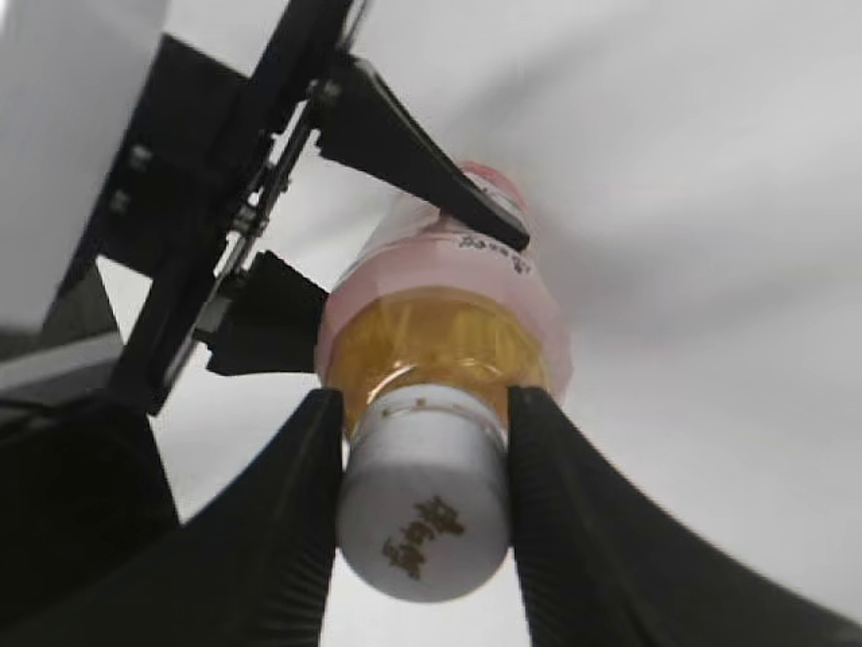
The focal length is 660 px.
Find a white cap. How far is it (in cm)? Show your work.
Location: (423, 508)
Edges: (423, 384), (423, 601)
Size in the image = 601 − 384 = 217 px
True size ≈ 3.4 cm
Depth = focal length × true size / size in the image = 660 × 3.4 / 217 = 10.3 cm
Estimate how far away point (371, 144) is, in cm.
18.4
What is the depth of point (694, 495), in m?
0.29
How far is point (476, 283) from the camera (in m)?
0.14
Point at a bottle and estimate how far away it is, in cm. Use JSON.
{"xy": [441, 320], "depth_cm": 13.6}
